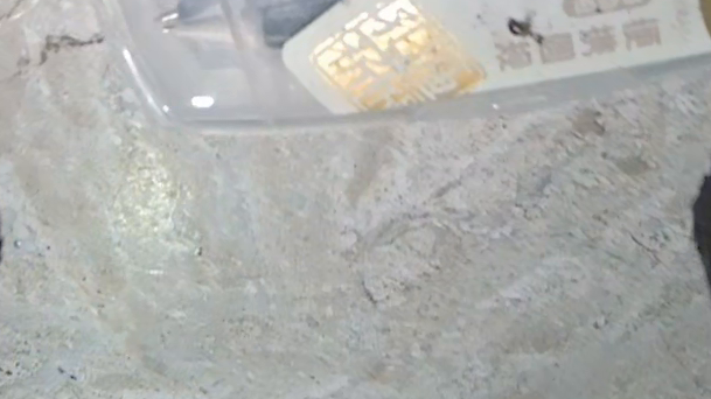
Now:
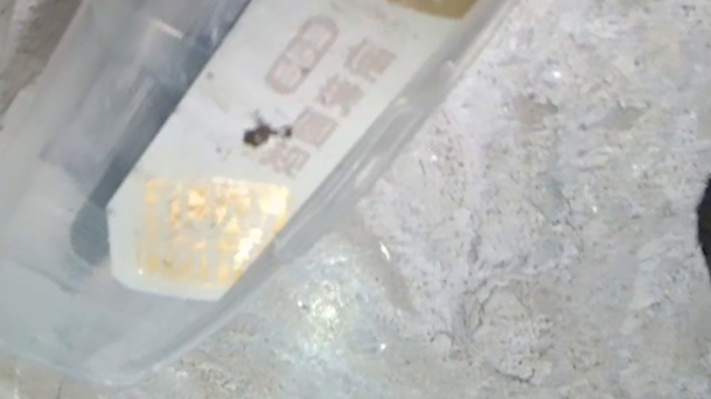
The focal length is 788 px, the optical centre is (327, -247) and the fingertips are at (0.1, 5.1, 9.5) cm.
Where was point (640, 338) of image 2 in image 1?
[482, 317]
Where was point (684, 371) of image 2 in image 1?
[484, 356]
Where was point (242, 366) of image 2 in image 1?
[173, 164]
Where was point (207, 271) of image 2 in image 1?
[360, 90]
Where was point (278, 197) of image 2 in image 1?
[473, 75]
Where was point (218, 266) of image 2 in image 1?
[373, 92]
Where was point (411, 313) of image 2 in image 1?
[351, 204]
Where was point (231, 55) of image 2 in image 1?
out of view
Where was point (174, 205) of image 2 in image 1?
[397, 31]
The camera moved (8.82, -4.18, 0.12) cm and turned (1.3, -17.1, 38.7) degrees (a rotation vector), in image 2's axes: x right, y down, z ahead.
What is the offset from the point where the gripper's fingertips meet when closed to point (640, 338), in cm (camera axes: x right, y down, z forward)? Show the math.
Match in image 1: (482, 317)
Lens distortion: small
Without the rotation = (482, 317) rotated by (-1.3, 17.1, -38.7) degrees = (1155, 101)
Shift in x = 1155 - 640 = 515 px
Pixels from centre = 1155 - 327 = 828 px
Depth = (focal length * move right - pixels from centre * move ahead) / shift = (788 * 8.82 - 828 * 0.12) / 515 = (6950.16 - 99.36) / 515 = 6850.8 / 515 = 13.3 cm
Right of the camera ~ 5.3 cm
Down from the camera ~ 9.2 cm
Offset = (right, down, depth) - fingertips = (5.3, 9.2, 13.3) - (0.1, 5.1, 9.5) = (5.2, 4.1, 3.8) cm
Would closing now pinch that exact spot? no
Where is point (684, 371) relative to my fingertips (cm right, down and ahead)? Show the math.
Match in image 1: (484, 356)
Lens distortion: small
Without the rotation = (484, 356) rotated by (-1.3, 17.1, -38.7) degrees = (1193, 139)
Shift in x = 1193 - 684 = 509 px
Pixels from centre = 1193 - 327 = 866 px
Depth = (focal length * move right - pixels from centre * move ahead) / shift = (788 * 8.82 - 866 * 0.12) / 509 = (6950.16 - 103.92) / 509 = 6846.24 / 509 = 13.5 cm
Right of the camera ~ 6.1 cm
Down from the camera ~ 9.9 cm
Offset = (right, down, depth) - fingertips = (6.1, 9.9, 13.5) - (0.1, 5.1, 9.5) = (6.0, 4.8, 4.0) cm
Would closing now pinch that exact spot? no
